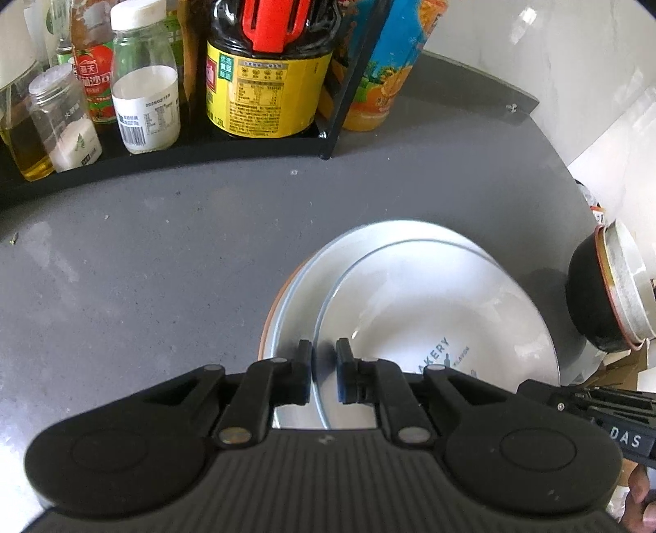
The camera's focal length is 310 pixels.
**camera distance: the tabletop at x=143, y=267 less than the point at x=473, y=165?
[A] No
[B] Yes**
B

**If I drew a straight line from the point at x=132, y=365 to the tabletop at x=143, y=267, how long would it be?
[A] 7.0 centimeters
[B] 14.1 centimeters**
A

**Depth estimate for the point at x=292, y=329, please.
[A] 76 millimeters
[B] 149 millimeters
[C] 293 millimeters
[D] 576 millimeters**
B

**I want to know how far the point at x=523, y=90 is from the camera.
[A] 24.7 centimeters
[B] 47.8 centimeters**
B

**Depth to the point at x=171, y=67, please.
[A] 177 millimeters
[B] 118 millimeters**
A

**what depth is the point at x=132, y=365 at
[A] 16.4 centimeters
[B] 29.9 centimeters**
A

